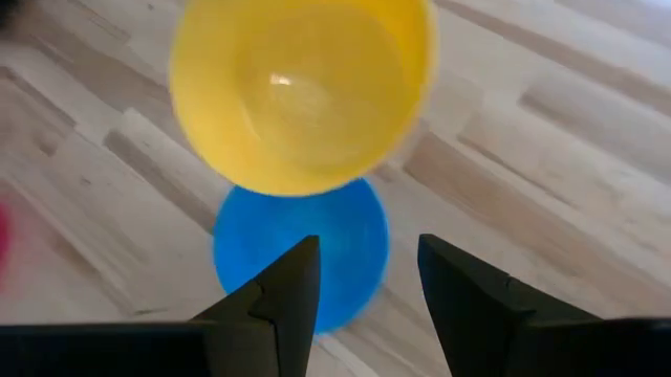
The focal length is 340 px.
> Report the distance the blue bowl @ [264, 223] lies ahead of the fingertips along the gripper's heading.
Around 6 inches to go.
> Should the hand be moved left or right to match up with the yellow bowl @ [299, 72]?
Pretty sure it's left.
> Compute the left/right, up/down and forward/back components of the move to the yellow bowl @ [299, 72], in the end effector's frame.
The gripper should go 1 inch to the left, 2 inches up and 4 inches forward.
